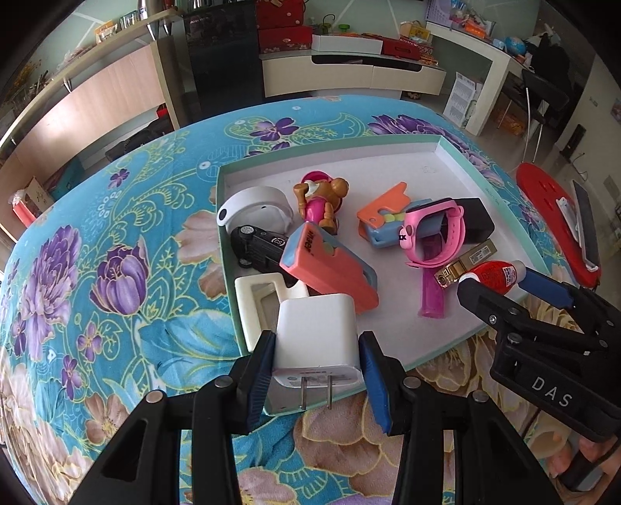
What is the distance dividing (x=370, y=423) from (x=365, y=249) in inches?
5.44

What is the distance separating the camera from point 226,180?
0.23 meters

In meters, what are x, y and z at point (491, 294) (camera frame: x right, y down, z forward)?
(0.097, 0.011, 0.105)

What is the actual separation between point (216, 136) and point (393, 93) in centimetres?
155.3

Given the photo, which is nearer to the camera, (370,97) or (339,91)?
(370,97)

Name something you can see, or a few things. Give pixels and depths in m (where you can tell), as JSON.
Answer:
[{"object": "table", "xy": [96, 232]}, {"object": "white charger", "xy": [316, 335], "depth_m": 0.106}]

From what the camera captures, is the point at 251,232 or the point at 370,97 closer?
the point at 251,232

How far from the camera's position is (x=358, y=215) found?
0.19 m

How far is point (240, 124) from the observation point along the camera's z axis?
288mm

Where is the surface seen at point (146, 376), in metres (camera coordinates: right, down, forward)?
(-0.137, 0.083, 0.146)

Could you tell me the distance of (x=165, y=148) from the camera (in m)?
0.27

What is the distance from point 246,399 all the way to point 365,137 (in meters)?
0.27

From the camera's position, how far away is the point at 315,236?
5.55 inches

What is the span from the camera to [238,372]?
3.21 inches

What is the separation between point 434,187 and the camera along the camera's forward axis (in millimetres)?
242

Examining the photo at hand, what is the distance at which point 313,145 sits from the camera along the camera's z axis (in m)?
0.23

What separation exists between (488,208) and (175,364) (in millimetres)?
359
